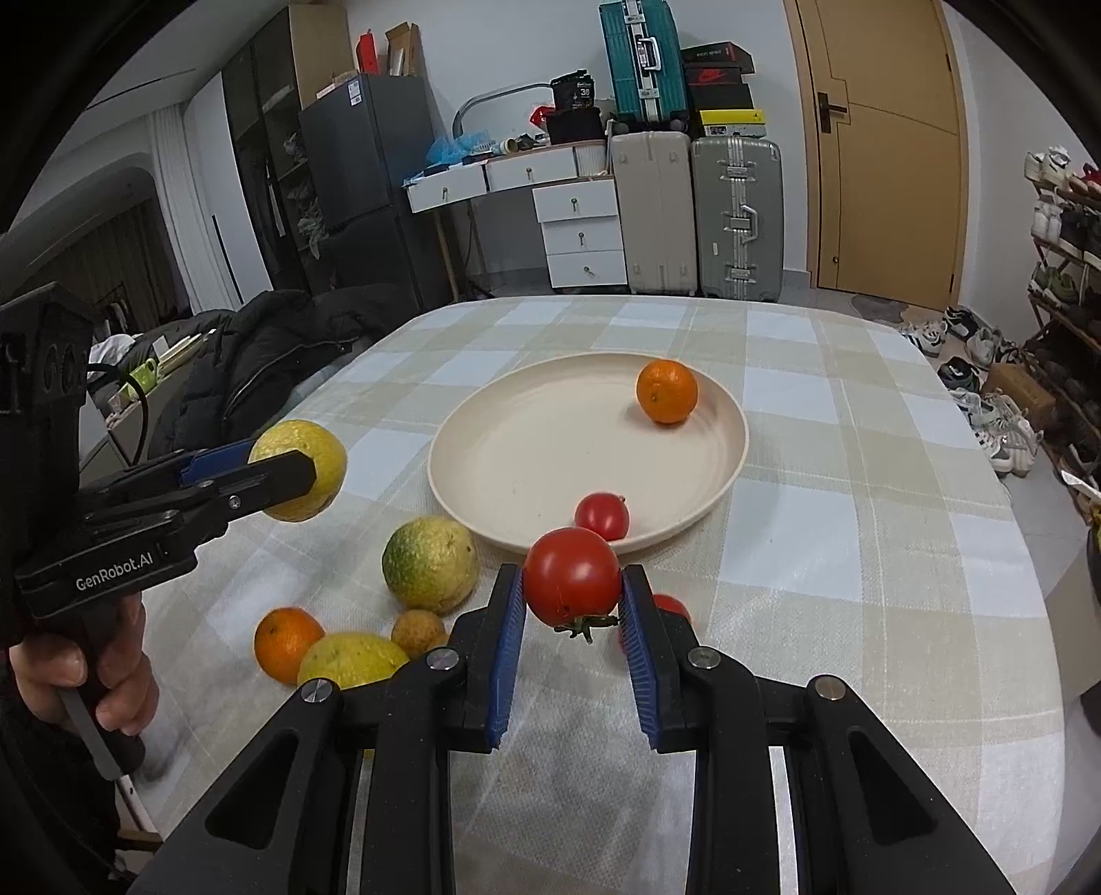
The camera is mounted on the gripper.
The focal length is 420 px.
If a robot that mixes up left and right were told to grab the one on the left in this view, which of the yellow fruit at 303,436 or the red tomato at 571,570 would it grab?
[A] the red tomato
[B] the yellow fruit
[A]

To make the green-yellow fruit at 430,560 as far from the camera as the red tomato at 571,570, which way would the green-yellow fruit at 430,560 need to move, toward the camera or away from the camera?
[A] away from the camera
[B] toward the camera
[B]

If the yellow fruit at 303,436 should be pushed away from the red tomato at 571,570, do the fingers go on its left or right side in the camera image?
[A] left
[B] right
[B]

